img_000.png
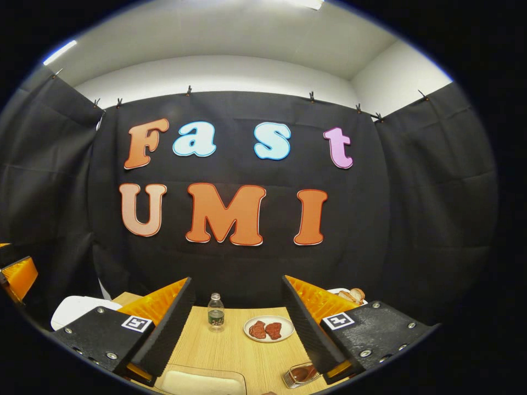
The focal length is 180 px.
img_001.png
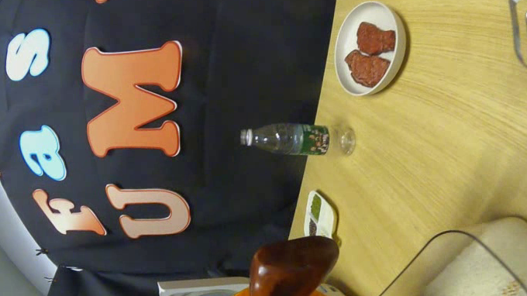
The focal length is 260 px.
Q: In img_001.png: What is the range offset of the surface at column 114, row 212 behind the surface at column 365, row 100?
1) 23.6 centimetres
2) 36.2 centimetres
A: 2
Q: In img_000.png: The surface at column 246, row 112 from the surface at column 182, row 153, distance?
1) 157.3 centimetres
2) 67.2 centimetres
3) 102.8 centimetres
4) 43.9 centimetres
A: 4
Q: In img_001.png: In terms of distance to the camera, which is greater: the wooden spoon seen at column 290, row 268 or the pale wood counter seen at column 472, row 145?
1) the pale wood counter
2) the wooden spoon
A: 1
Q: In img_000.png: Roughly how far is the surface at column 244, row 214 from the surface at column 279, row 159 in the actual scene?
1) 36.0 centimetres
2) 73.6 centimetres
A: 1
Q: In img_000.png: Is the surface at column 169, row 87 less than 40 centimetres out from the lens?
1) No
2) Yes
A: 1
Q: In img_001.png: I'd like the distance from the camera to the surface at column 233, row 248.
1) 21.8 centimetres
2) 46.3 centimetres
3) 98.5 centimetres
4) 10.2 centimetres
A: 3
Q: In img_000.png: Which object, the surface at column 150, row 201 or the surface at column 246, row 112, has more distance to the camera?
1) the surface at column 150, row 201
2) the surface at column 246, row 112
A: 2
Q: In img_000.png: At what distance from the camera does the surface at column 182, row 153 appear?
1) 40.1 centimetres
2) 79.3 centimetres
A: 2
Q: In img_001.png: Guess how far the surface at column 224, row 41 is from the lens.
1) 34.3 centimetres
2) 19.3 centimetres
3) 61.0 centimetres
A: 3
